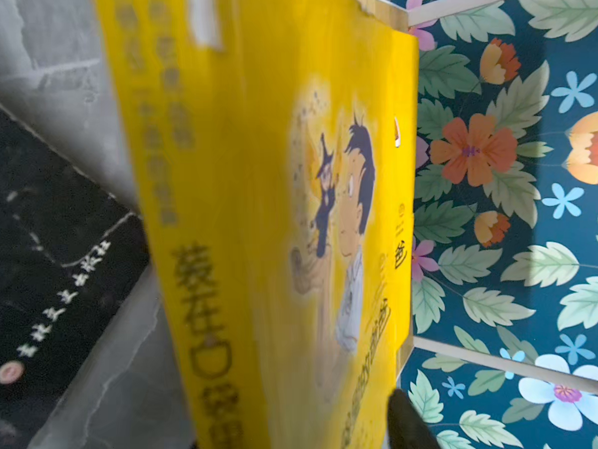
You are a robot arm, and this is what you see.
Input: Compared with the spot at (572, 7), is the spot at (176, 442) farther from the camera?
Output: No.
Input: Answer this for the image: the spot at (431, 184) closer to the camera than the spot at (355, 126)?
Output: No.
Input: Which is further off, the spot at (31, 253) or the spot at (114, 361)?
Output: spot at (114, 361)
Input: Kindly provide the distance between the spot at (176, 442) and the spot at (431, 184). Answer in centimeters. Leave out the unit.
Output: 33.5
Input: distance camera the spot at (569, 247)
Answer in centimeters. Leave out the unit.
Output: 32.6
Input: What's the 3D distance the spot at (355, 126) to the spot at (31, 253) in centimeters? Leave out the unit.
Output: 11.1
